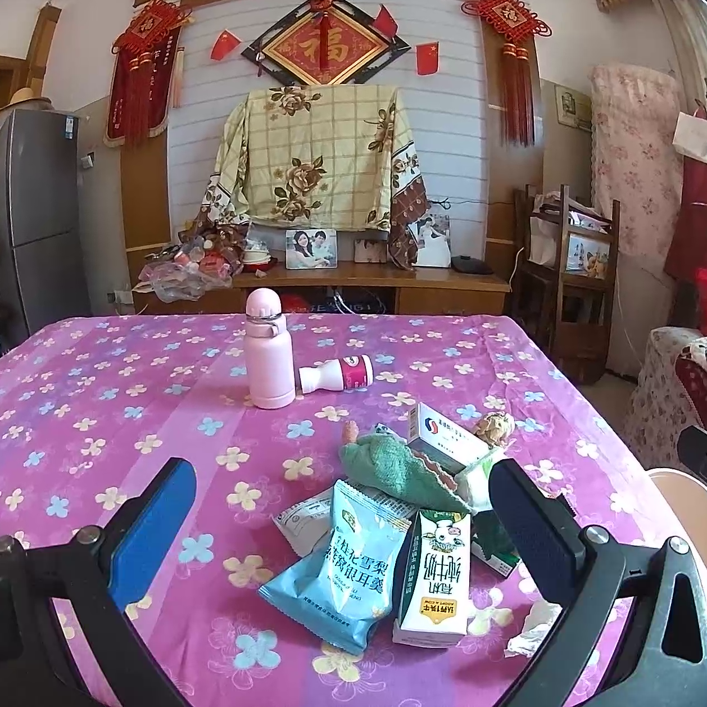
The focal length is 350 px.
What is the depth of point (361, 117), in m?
1.34
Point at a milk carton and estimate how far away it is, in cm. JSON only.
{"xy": [432, 614], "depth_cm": 18.7}
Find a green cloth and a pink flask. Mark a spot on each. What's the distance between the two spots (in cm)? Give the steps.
Green cloth: at (383, 462), depth ≈ 29.9 cm
Pink flask: at (267, 343), depth ≈ 45.2 cm
Offset in the image plane ≈ 17.7 cm
Depth offset = 45.2 − 29.9 = 15.3 cm
Straight-line distance = √(offset in the image plane² + depth offset²) = √(17.7² + 15.3²) = 23.4 cm
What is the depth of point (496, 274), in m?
1.74
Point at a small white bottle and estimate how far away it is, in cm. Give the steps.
Location: (348, 373)
Opposite edges: (300, 380), (372, 369)
Size in pixels = √((372 − 300)² + (380 − 369)²) = 73 px
Physical size ≈ 10.9 cm
Depth = focal length × physical size ÷ size in pixels = 350 × 10.9 ÷ 73 = 52.3 cm
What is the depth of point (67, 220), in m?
1.33
